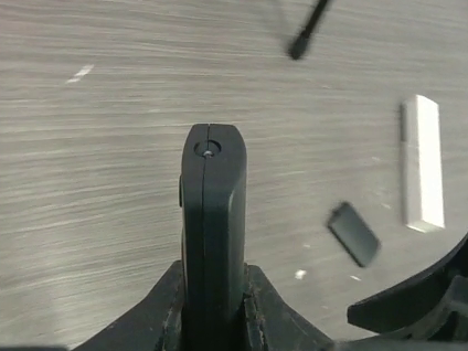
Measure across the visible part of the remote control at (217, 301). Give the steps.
True size ≈ 1.2 cm
Edge pixels: (184, 301), (242, 301)
Size in pixels = 242 - 184 = 58 px
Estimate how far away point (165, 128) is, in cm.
38.2
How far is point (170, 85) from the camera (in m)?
0.395
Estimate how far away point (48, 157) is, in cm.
32.8
